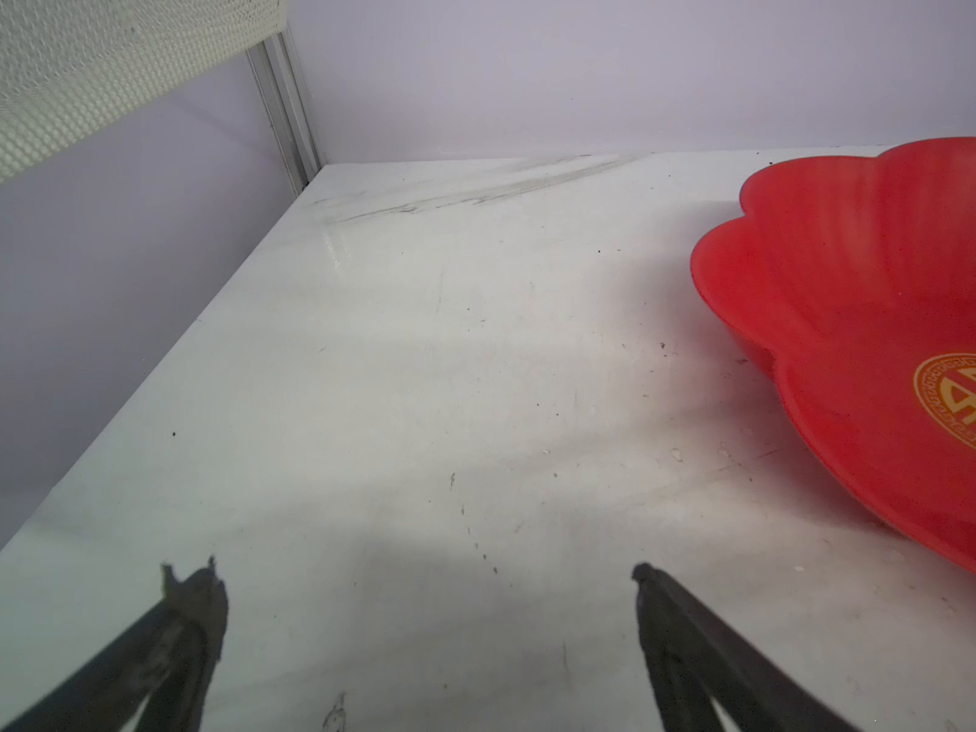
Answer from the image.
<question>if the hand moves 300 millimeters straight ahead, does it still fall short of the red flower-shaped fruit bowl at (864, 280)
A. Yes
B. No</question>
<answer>B</answer>
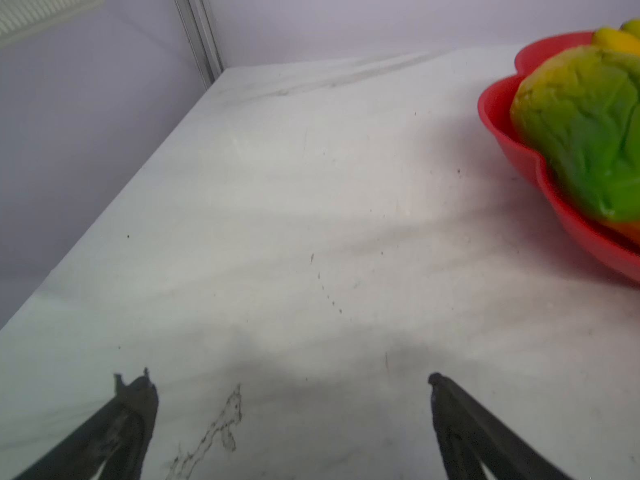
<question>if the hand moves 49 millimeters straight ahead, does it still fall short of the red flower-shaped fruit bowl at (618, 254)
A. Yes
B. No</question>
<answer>B</answer>
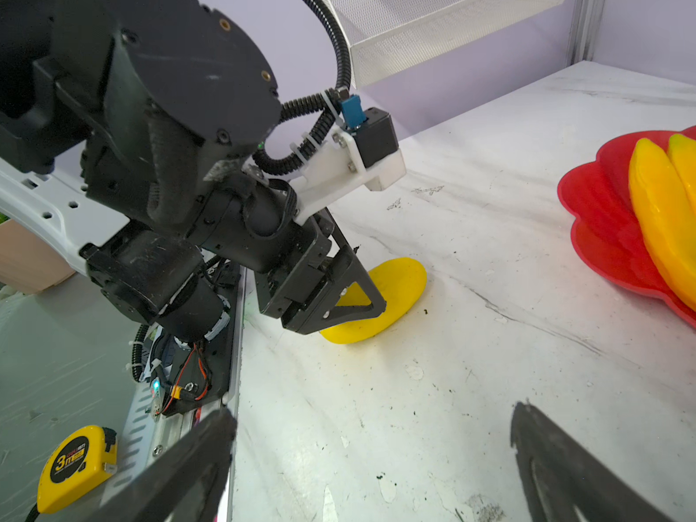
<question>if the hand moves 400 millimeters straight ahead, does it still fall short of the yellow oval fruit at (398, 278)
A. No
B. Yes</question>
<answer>A</answer>
